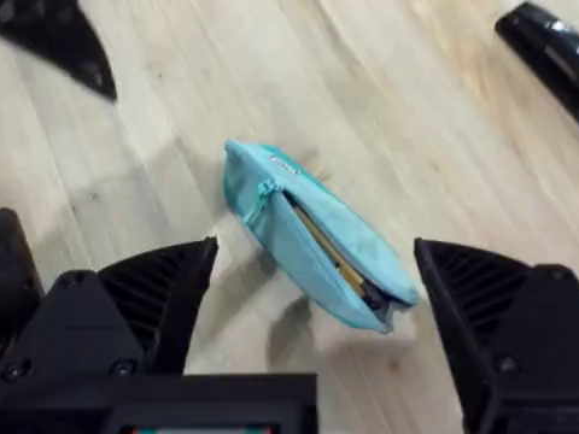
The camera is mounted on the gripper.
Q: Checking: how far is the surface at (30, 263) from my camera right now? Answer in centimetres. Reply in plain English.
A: The surface at (30, 263) is at a depth of 49.6 cm.
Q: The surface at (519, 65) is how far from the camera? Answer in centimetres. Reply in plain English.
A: From the lens, the surface at (519, 65) is about 47.7 cm away.
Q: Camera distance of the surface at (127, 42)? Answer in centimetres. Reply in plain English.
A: In camera coordinates, the surface at (127, 42) has a depth of 55.5 cm.
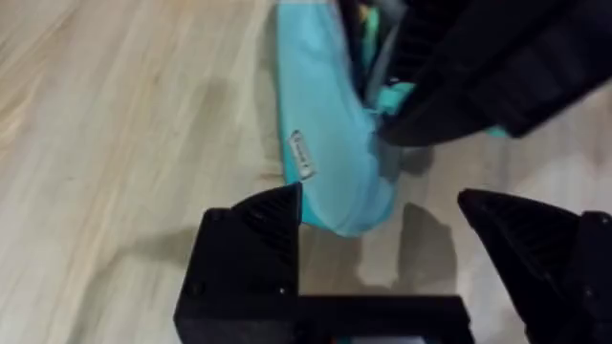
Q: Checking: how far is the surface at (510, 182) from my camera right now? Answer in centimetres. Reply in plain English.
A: The surface at (510, 182) is at a depth of 29.6 cm.
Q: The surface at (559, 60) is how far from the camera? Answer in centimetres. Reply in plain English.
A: From the lens, the surface at (559, 60) is about 9.9 cm away.
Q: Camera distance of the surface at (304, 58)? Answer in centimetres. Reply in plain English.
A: In camera coordinates, the surface at (304, 58) has a depth of 24.3 cm.
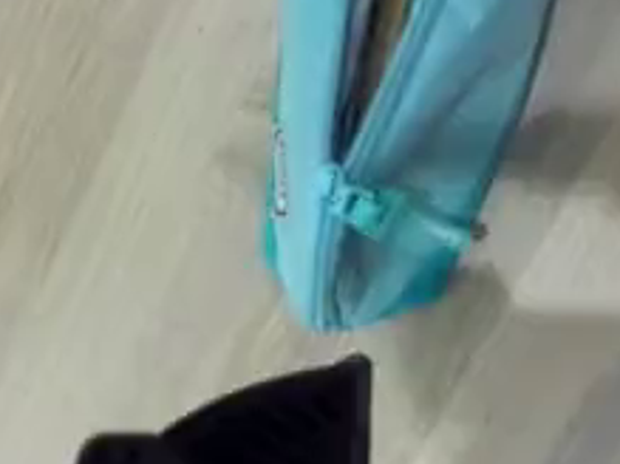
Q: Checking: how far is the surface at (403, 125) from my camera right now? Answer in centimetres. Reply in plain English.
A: The surface at (403, 125) is at a depth of 35.0 cm.
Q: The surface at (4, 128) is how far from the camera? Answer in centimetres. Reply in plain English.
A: From the lens, the surface at (4, 128) is about 47.2 cm away.
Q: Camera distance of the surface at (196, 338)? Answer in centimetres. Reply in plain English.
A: In camera coordinates, the surface at (196, 338) has a depth of 44.6 cm.
